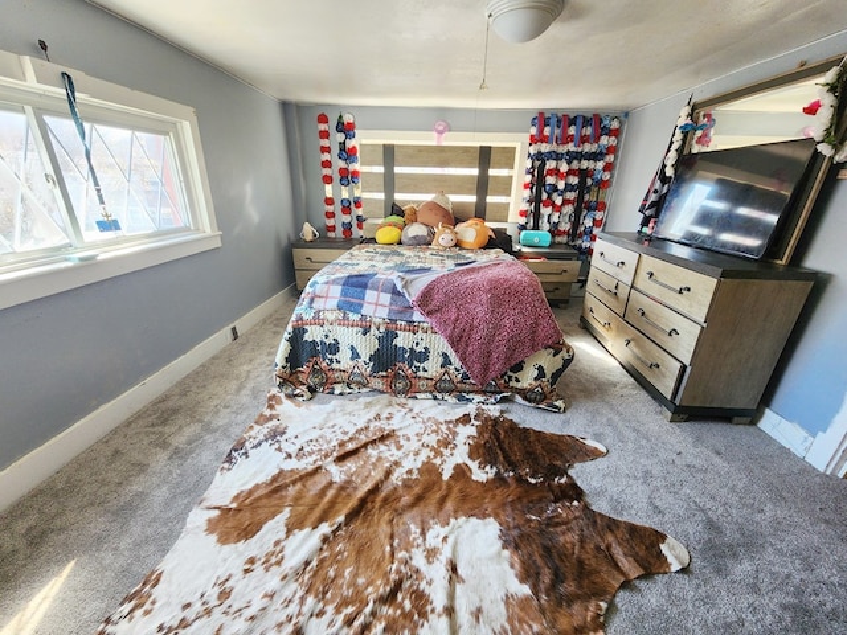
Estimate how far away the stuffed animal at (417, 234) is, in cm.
359.0
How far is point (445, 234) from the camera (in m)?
3.48
